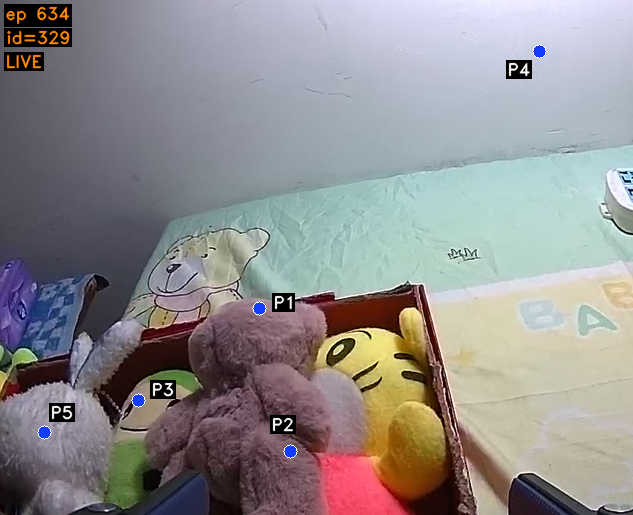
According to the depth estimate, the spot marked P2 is 8.6 inches from the camera.
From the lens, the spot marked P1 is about 10.8 inches away.
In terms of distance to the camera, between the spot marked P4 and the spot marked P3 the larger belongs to the spot marked P4.
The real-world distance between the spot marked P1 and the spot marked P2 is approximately 3.2 inches.
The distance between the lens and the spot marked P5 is 8.8 inches.
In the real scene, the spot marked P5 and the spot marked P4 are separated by 25.8 inches, point to point.
